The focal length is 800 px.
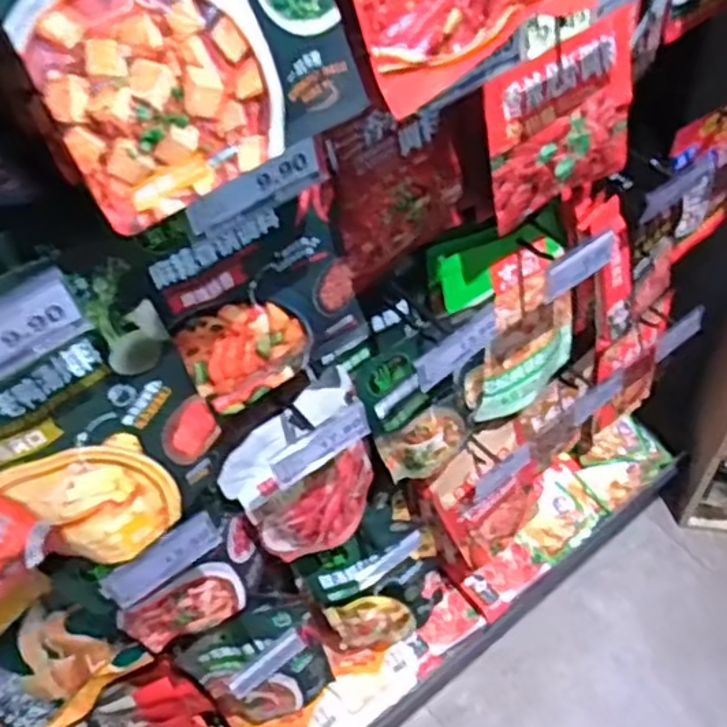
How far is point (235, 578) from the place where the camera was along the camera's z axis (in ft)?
2.915

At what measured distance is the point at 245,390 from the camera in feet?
2.275

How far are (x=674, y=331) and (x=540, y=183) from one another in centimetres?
54.1

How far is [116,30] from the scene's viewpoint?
0.384m

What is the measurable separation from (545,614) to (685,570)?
28.8 cm

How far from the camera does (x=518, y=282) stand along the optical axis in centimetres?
93.8

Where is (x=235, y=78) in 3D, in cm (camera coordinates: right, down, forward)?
(-6.5, -14.6, 42.2)

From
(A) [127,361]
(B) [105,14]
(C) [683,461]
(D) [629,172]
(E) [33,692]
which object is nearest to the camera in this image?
(B) [105,14]

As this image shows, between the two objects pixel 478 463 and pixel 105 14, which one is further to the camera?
pixel 478 463

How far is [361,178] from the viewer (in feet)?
2.333

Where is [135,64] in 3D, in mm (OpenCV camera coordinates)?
(-108, -141, 392)

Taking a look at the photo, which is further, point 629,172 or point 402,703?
point 402,703

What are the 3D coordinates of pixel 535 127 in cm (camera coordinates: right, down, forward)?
(15.8, -21.6, 73.6)

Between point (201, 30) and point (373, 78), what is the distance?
0.398 feet

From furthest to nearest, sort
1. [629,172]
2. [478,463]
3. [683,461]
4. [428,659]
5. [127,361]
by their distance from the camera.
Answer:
[683,461] → [428,659] → [478,463] → [629,172] → [127,361]

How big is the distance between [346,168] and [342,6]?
0.236 m

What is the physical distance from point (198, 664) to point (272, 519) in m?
0.347

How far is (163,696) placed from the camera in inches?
39.57

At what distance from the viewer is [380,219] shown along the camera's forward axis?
0.754 m

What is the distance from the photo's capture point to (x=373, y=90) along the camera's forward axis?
1.617 feet

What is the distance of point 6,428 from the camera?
55.7 centimetres

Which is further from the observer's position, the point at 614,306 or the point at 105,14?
the point at 614,306

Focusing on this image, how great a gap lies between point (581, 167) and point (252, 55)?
1.495 ft
